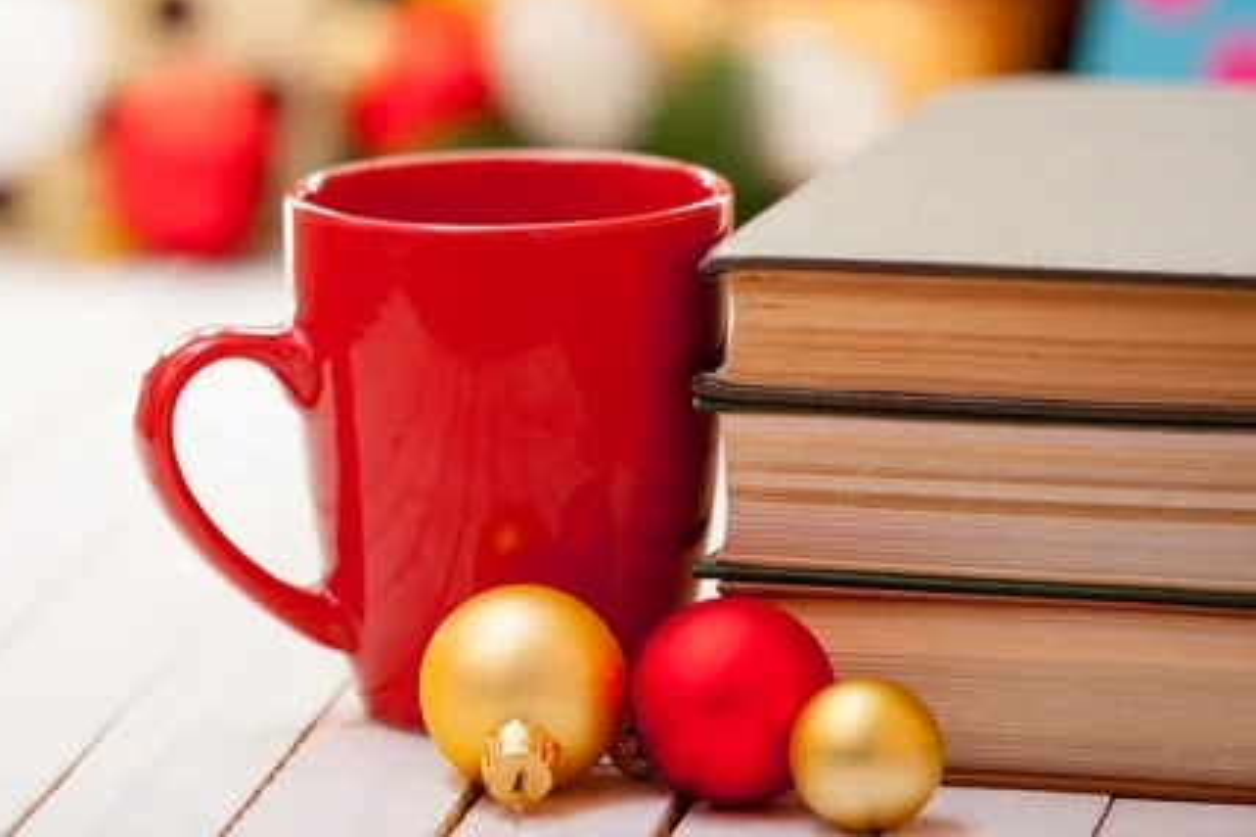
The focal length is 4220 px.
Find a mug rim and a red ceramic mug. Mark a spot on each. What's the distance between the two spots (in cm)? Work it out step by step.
Mug rim: at (509, 230), depth ≈ 76.8 cm
Red ceramic mug: at (479, 395), depth ≈ 77.3 cm
Offset across the image ≈ 3.1 cm
Depth offset = 77.3 - 76.8 = 0.5 cm
Distance = sqrt(offset across the image^2 + depth offset^2) = sqrt(3.1^2 + 0.5^2) = 3.1 cm
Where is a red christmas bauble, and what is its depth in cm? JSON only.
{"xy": [726, 697], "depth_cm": 74.3}
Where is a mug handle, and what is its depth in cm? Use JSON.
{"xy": [180, 491], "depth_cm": 79.2}
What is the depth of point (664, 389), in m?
0.778
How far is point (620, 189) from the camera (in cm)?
82.9
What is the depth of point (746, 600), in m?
0.755
